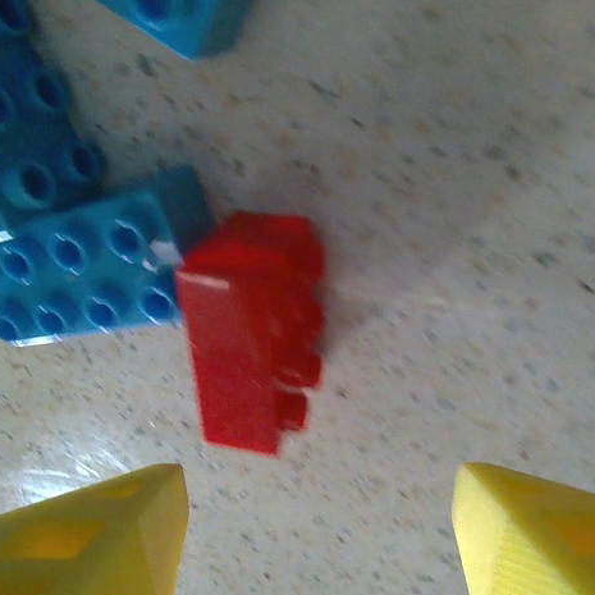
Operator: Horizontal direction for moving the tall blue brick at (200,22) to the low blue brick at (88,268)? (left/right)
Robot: left
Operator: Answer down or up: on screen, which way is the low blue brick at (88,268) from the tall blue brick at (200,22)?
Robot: down
